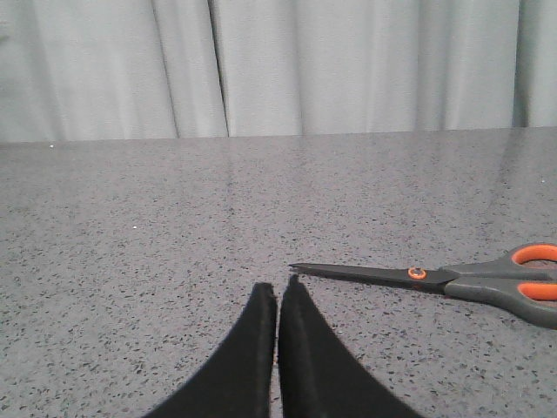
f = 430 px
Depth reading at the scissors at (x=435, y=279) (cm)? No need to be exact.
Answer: 27
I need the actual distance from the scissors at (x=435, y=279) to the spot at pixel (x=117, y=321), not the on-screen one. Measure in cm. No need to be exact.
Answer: 19
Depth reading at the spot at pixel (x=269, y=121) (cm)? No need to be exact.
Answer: 60
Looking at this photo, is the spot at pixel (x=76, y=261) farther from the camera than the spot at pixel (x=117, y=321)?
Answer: Yes.
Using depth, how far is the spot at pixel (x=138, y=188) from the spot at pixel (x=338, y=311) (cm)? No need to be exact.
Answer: 27
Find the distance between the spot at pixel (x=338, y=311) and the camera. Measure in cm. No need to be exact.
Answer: 25
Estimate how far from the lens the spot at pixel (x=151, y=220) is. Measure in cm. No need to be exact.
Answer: 37
